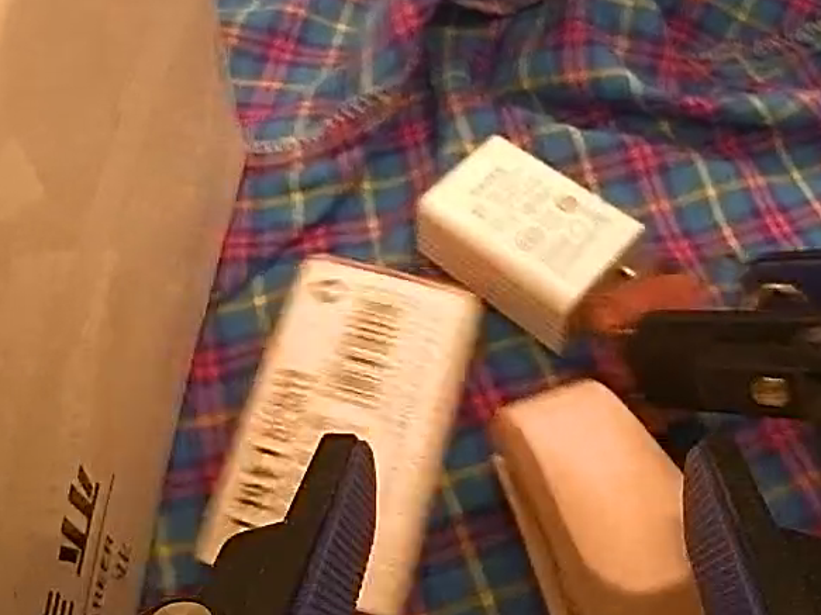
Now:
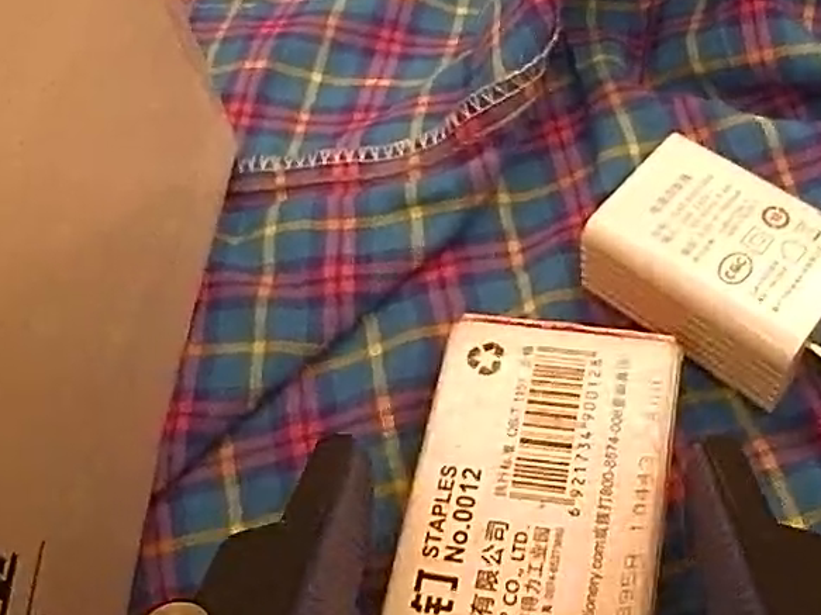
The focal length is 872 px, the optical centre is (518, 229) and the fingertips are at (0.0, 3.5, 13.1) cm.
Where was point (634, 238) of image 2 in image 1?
[456, 214]
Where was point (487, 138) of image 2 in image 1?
[355, 138]
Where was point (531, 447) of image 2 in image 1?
[354, 362]
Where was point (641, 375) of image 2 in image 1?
[446, 318]
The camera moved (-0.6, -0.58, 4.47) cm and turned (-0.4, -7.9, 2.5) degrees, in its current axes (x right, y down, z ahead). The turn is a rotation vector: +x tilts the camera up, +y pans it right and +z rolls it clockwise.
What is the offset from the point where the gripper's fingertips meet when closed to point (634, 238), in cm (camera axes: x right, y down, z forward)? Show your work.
In image 1: (456, 214)
Lens distortion: small
With the camera's turn undone = (456, 214) rotated by (0.4, 7.9, -2.5) degrees = (576, 208)
Disparity in x = 576 - 634 = -58 px
Pixels from centre = 576 - 518 = 58 px
Depth = (focal length · move right - pixels from centre · move ahead) / disparity = (872 · (-0.6) - 58 · 4.47) / (-58) = (-523.2 - 259.26) / (-58) = -782.46 / (-58) = 13.5 cm
Right of the camera = (x - centre x) · depth / focal length = (634 - 518) · 13.5 / 872 = 1.8 cm
Down from the camera = (y - centre y) · depth / focal length = (238 - 229) · 13.5 / 872 = 0.1 cm
From the fingertips = (right, down, depth) - fingertips = (1.8, 0.1, 13.5) - (0.0, 3.5, 13.1) = (1.8, -3.4, 0.4) cm
Between the fingers? no
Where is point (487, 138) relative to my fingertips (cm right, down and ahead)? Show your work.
In image 1: (355, 138)
Lens distortion: too large to triangulate
Estimated depth ≈ 16.6 cm
Right of the camera = (x - centre x) · depth / focal length = (487 - 518) · 16.6 / 872 = -0.6 cm
Down from the camera = (y - centre y) · depth / focal length = (138 - 229) · 16.6 / 872 = -1.7 cm
From the fingertips = (right, down, depth) - fingertips = (-0.6, -1.7, 16.6) - (0.0, 3.5, 13.1) = (-0.6, -5.2, 3.5) cm
Between the fingers? no
